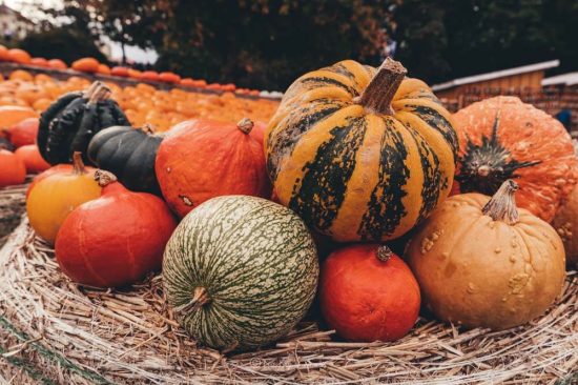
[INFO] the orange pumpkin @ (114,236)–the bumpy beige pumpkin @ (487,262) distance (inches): 20.0
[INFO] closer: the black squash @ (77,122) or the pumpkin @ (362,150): pumpkin
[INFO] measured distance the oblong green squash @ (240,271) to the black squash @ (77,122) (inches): 25.6
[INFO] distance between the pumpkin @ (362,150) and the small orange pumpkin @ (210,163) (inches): 8.9
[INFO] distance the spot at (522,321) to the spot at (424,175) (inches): 9.9
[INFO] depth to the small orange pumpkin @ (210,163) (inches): 31.0
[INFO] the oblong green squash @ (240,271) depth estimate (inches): 25.1
